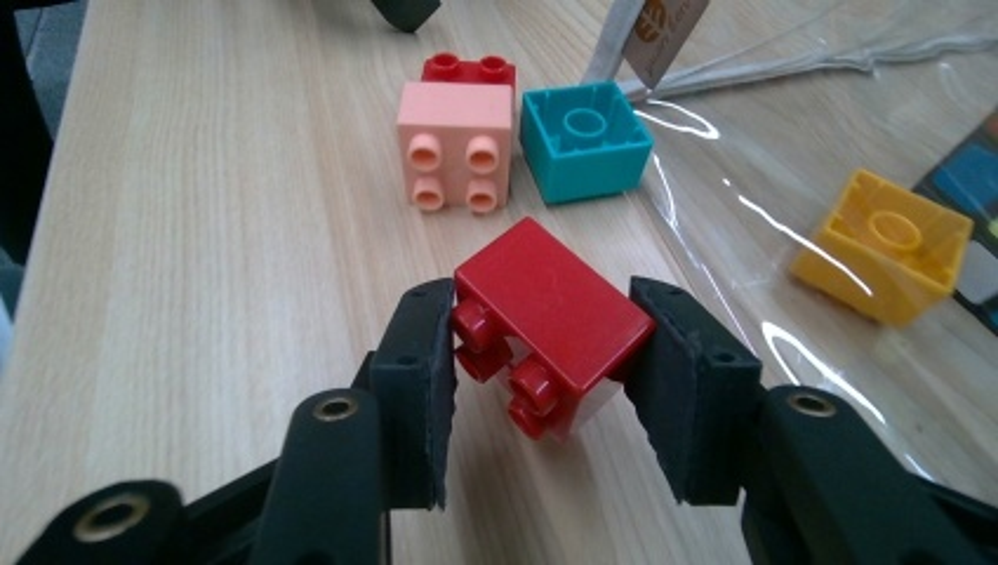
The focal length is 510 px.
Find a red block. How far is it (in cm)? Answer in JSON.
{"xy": [547, 321], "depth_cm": 7.4}
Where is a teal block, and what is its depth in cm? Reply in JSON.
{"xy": [587, 140], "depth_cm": 15.4}
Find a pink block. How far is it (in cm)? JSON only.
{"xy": [455, 142], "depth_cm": 14.1}
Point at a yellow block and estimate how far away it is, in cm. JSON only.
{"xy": [883, 243], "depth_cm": 13.3}
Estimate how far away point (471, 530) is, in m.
0.110
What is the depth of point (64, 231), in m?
0.151
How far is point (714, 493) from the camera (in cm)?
7.2
